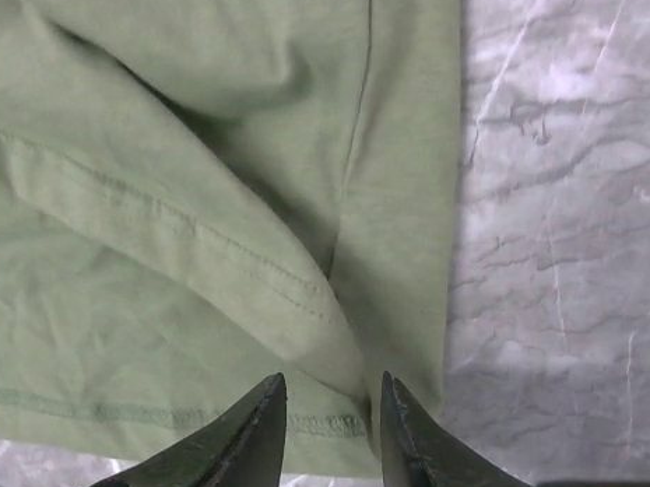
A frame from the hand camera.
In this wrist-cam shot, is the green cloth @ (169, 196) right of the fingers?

No

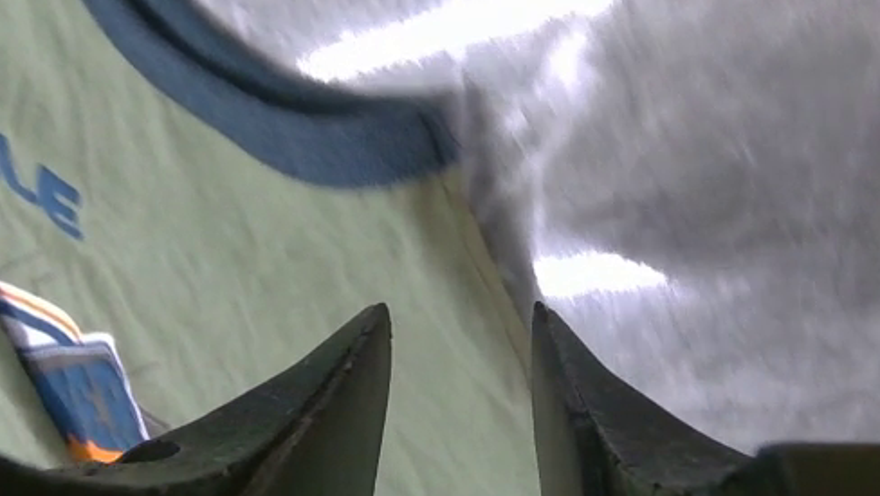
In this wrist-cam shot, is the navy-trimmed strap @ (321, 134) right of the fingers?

No

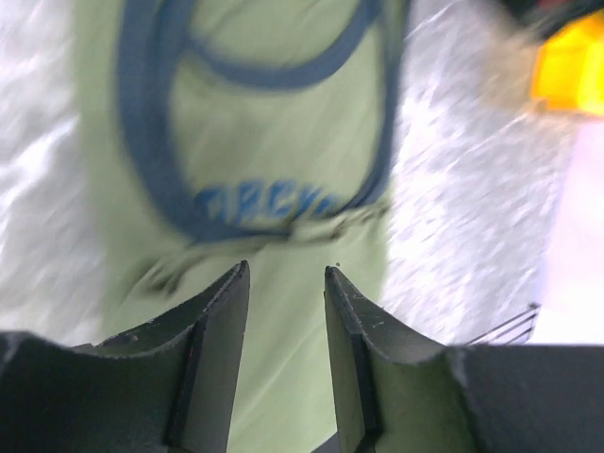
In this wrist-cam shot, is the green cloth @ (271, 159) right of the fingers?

No

